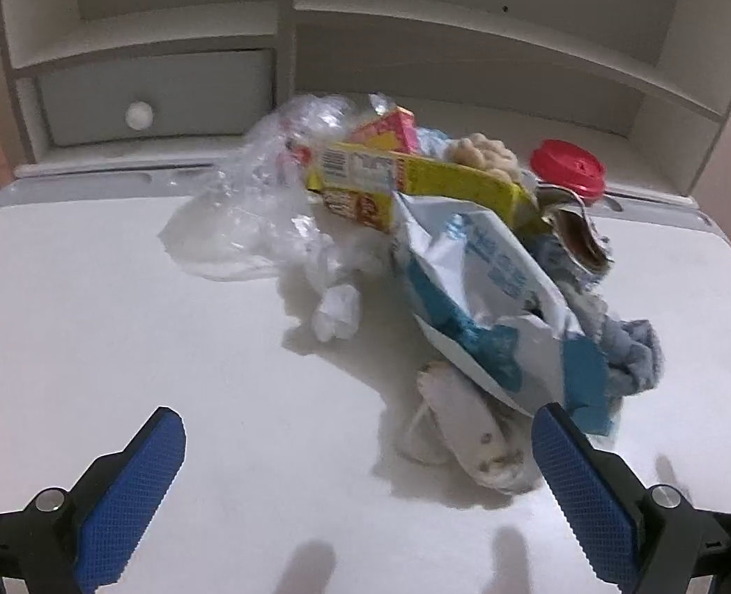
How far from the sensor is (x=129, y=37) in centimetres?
27.0

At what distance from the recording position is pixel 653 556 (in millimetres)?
48

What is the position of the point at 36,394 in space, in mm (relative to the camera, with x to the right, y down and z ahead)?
(-172, 51, 172)

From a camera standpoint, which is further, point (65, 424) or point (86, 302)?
point (86, 302)

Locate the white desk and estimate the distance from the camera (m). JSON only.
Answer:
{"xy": [72, 339], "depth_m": 0.199}

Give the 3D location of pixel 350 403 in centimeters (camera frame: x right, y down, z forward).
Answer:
(-0.7, 5.2, 20.4)

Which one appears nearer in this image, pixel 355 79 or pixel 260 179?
pixel 260 179

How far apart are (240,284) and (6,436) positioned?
16.4 cm

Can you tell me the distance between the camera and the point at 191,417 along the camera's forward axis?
0.605 ft

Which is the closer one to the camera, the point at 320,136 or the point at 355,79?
the point at 320,136

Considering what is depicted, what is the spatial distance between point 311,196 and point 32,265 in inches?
7.97

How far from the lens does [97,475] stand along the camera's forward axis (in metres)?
0.07

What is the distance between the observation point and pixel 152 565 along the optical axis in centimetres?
13.4

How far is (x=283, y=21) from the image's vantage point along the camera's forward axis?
26.5 cm

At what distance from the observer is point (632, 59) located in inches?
15.65

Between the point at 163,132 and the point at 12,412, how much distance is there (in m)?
0.27

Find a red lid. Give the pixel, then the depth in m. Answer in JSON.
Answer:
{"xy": [568, 168], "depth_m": 0.357}

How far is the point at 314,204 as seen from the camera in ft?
0.90
